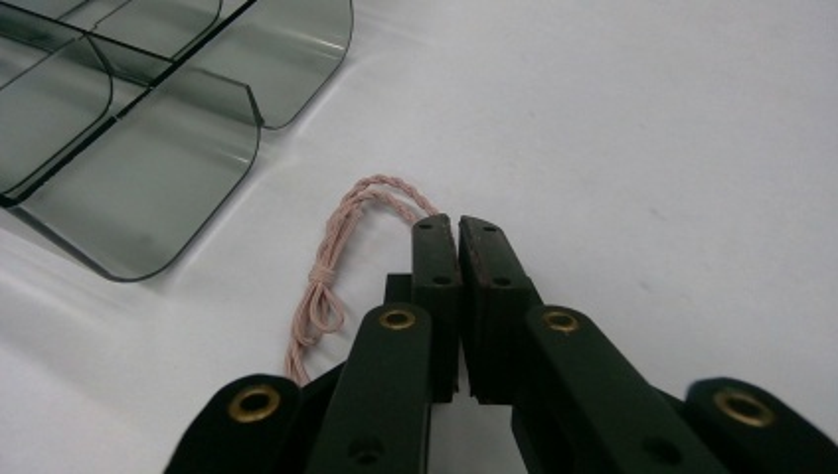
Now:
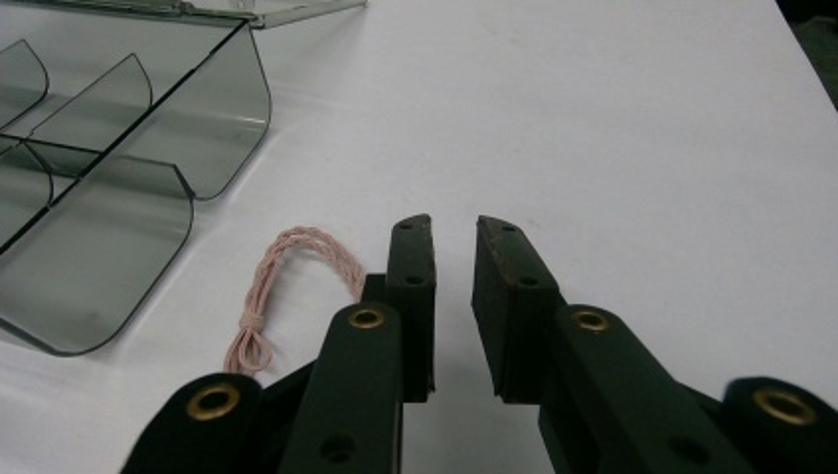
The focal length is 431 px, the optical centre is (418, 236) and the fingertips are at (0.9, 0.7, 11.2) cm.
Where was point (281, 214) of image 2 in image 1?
[354, 155]
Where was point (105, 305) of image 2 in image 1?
[161, 230]
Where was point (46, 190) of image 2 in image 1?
[106, 94]
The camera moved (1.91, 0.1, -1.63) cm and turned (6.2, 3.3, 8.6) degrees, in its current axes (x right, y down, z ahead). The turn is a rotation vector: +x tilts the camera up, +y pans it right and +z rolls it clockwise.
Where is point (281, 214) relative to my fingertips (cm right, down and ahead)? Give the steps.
In image 1: (354, 155)
Lens distortion: small
Corrected for the turn = (354, 155) rotated by (-6.2, -3.3, -8.6) degrees = (322, 214)
Disparity in x = 322 - 281 = 41 px
Pixels from centre = 322 - 418 = -96 px
Depth = (focal length * move right - pixels from centre * move ahead) / disparity = (431 * 1.91 - (-96) * (-1.63)) / 41 = (823.21 - 156.48) / 41 = 666.73 / 41 = 16.3 cm
Right of the camera = (x - centre x) * depth / focal length = (281 - 418) * 16.3 / 431 = -5.2 cm
Down from the camera = (y - centre y) * depth / focal length = (214 - 236) * 16.3 / 431 = -0.8 cm
From the fingertips = (right, down, depth) - fingertips = (-5.2, -0.8, 16.3) - (0.9, 0.7, 11.2) = (-6.1, -1.5, 5.1) cm
Between the fingers? no
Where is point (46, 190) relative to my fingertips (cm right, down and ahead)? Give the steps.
In image 1: (106, 94)
Lens distortion: small, but the point shifts too little to triangulate reliably
Depth by eye: about 16.8 cm
Right of the camera: about -14.7 cm
Down from the camera: about -1.8 cm
From the fingertips = (right, down, depth) - fingertips = (-14.7, -1.8, 16.8) - (0.9, 0.7, 11.2) = (-15.6, -2.5, 5.6) cm
Between the fingers? no
